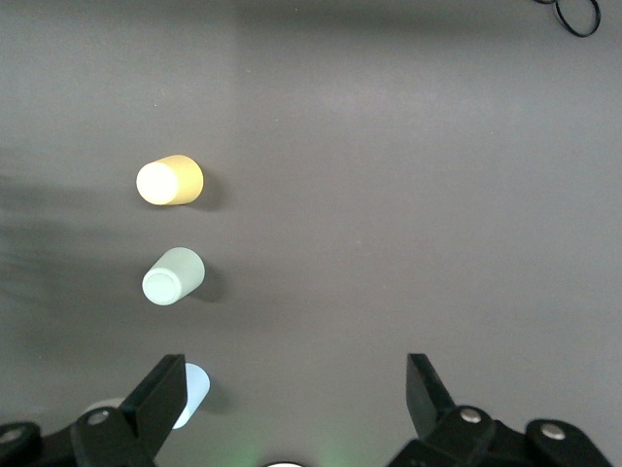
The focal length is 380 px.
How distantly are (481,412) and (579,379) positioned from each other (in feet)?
2.374

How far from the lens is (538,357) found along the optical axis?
0.647 m

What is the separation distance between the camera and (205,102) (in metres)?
0.556

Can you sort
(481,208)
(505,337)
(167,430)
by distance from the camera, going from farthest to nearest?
(505,337) → (481,208) → (167,430)

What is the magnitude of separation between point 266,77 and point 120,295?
422mm

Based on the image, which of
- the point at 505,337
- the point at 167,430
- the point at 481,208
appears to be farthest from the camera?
the point at 505,337

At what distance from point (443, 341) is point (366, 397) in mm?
168

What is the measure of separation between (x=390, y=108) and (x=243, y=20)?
0.245 metres

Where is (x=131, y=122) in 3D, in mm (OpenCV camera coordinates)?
(-274, -170, 562)

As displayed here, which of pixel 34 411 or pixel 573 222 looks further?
pixel 34 411

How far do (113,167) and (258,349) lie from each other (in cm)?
37.5

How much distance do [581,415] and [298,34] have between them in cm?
80.6

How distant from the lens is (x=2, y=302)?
0.624 meters

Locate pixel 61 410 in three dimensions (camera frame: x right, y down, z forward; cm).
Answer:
(-45.0, 31.3, 66.6)

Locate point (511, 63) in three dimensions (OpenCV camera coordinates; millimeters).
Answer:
(290, -250, 545)

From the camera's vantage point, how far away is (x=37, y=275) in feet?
2.018

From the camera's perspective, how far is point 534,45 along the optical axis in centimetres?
54.0

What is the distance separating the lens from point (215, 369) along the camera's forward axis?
2.139 ft

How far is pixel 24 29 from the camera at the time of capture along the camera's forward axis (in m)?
0.535

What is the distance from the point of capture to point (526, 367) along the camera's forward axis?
0.651 metres

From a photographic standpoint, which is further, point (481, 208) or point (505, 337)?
point (505, 337)

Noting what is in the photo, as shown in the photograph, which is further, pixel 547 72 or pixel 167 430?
pixel 547 72

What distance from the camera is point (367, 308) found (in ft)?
2.058
